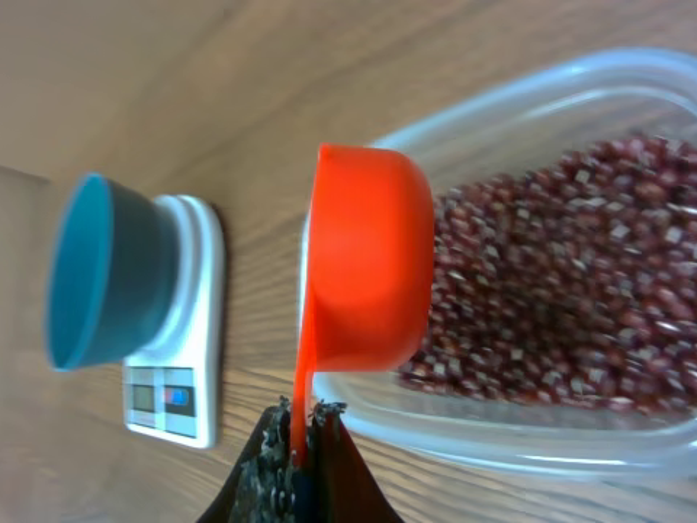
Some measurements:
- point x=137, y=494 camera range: 44.6cm
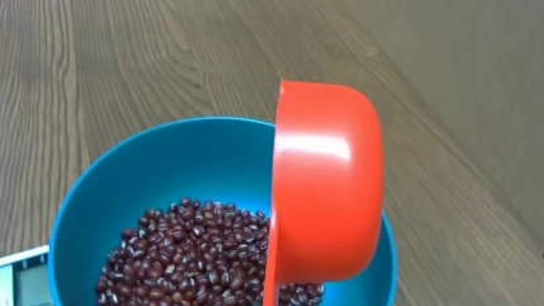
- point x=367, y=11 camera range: 59.7cm
